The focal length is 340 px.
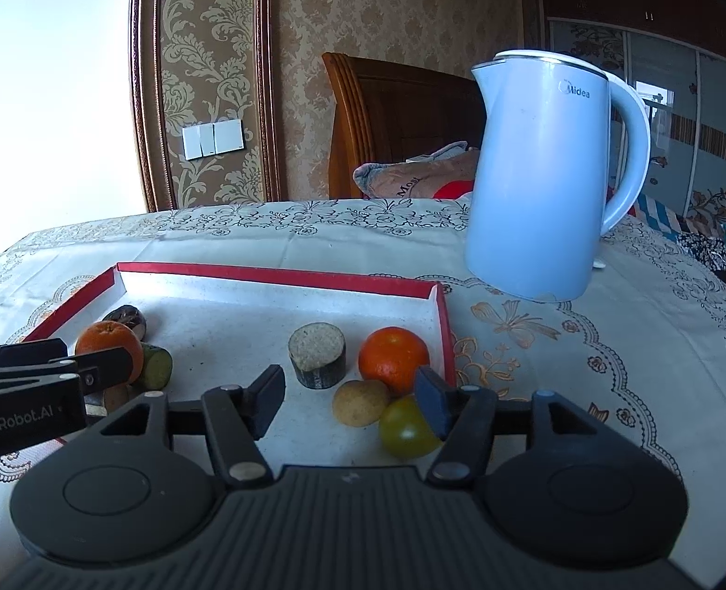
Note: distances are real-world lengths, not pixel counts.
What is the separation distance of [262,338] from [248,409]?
0.556 feet

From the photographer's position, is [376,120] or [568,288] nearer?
[568,288]

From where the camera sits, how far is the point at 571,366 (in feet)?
0.741

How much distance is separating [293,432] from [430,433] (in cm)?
7.8

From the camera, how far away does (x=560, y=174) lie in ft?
0.851

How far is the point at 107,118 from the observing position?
1.989 feet

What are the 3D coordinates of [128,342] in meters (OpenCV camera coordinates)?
(-0.135, 0.029, 0.167)

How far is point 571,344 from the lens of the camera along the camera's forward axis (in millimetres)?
248

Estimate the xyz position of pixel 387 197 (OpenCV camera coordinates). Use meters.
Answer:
(0.074, -0.290, 1.002)

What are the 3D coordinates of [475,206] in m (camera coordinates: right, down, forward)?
(0.117, -0.091, 0.340)

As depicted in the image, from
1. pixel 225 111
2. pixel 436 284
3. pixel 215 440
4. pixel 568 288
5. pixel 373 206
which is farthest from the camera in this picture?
pixel 225 111

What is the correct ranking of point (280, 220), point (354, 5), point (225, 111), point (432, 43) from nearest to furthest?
point (280, 220), point (225, 111), point (354, 5), point (432, 43)

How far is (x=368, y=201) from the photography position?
556 mm

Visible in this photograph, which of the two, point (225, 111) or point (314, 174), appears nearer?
point (225, 111)

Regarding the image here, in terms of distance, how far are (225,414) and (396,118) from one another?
1326mm

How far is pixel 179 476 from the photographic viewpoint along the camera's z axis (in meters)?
0.050

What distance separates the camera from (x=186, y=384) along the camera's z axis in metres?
0.212

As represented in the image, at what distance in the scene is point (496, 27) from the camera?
165.5 cm

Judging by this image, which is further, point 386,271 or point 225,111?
point 225,111

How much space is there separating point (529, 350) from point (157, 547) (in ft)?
0.866

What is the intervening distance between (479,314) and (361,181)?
88.7 centimetres

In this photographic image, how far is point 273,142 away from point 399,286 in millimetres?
880

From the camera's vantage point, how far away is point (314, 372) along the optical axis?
0.198 m
